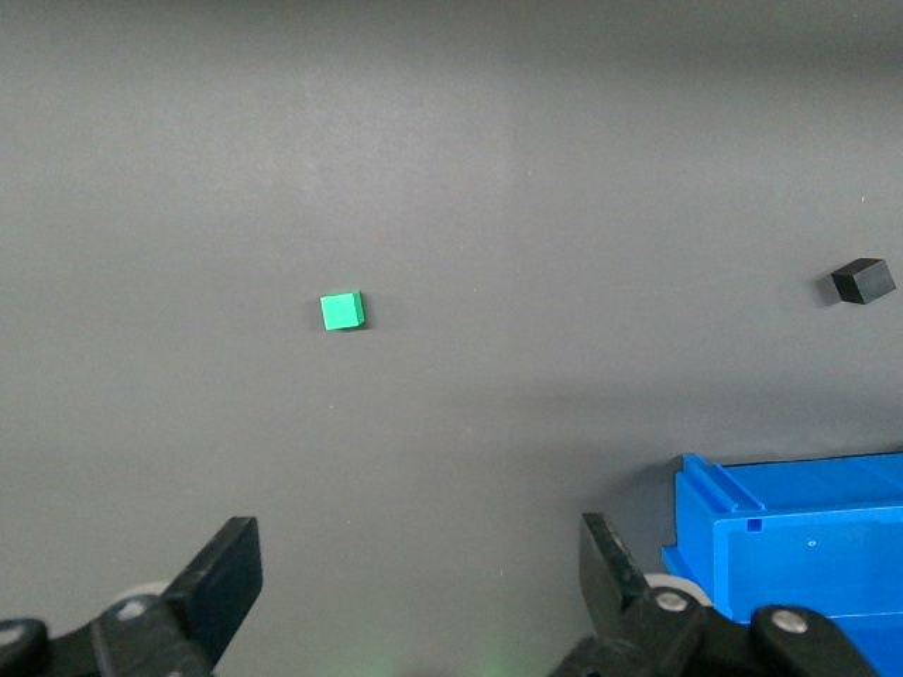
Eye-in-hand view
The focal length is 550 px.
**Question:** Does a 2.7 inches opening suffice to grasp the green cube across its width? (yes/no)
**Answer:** Yes

